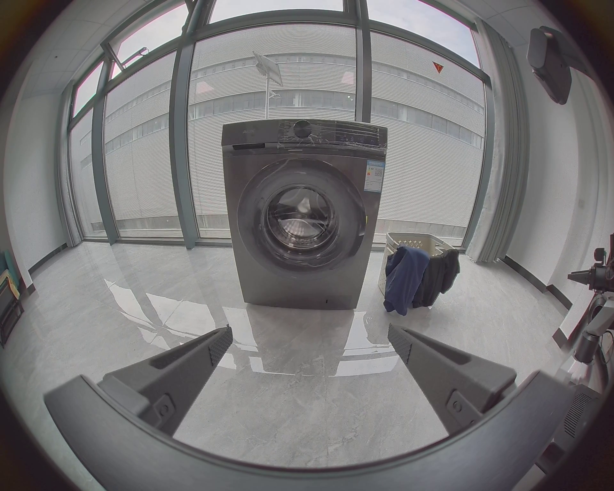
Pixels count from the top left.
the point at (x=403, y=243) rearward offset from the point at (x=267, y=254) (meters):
0.25
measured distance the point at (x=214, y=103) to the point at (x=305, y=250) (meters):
1.42
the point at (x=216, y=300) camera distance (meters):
0.84
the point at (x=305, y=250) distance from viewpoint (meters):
0.68
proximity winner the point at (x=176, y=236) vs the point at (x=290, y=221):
point at (x=290, y=221)
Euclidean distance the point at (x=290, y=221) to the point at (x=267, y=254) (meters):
0.18
